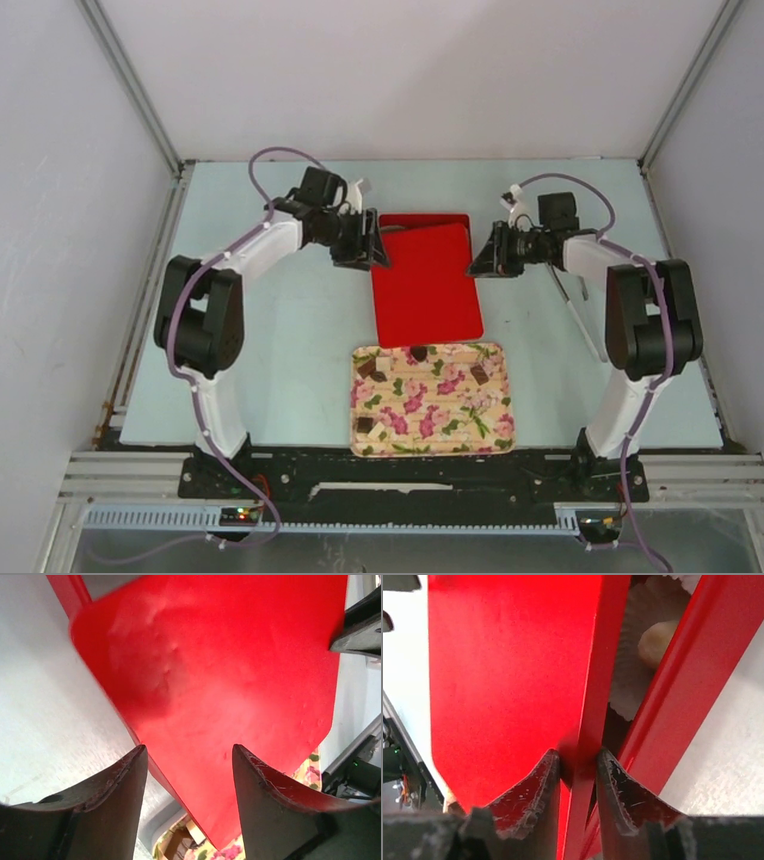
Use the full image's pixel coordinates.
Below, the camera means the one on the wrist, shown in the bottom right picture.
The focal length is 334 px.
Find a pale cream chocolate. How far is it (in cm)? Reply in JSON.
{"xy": [656, 641], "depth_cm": 17.8}
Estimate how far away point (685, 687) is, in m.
0.14
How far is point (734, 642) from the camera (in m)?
0.15
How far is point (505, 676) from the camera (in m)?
0.17
